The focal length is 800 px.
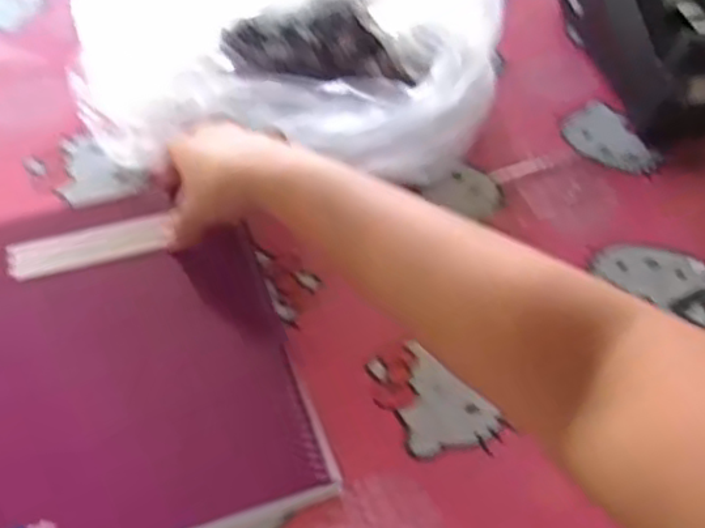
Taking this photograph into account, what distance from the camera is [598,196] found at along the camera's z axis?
0.596 m

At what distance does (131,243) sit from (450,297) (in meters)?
0.265

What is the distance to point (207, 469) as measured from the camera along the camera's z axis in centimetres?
45.1

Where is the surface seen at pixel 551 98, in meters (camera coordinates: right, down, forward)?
(0.166, -0.138, 0.660)

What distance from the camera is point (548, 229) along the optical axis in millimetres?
573

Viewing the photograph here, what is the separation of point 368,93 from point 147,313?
220mm

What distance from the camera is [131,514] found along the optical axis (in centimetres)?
43.4

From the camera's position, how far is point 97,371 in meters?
0.485

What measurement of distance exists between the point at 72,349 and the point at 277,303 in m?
0.129

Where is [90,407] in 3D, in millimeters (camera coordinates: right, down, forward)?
(-152, 83, 470)

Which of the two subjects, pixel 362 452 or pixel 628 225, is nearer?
pixel 362 452

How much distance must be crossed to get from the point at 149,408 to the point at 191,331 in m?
0.056

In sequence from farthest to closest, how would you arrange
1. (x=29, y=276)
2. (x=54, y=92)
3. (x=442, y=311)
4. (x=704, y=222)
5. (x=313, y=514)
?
(x=54, y=92) > (x=704, y=222) > (x=29, y=276) > (x=313, y=514) > (x=442, y=311)

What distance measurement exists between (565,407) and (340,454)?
0.166m

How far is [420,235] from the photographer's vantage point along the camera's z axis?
14.87 inches

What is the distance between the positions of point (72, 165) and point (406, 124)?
249 mm

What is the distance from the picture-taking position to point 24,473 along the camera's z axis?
440mm

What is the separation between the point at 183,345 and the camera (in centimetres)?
49.7

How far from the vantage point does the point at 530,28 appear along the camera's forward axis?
0.712 m

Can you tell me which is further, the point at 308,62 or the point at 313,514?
the point at 308,62

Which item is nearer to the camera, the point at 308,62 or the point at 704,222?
the point at 704,222

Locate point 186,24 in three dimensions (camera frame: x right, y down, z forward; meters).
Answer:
(-0.140, -0.204, 0.675)

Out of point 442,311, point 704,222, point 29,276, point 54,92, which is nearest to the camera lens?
point 442,311
